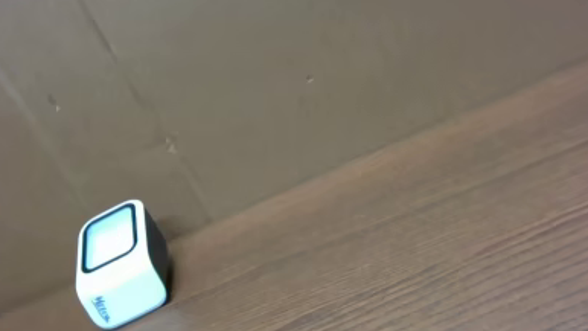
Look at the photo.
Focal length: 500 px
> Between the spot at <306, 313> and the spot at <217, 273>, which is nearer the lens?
the spot at <306, 313>
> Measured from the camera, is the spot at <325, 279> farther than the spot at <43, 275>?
no
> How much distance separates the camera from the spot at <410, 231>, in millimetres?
approximately 459 mm
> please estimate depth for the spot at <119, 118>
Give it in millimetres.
approximately 619 mm
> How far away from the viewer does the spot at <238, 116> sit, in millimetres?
approximately 624 mm
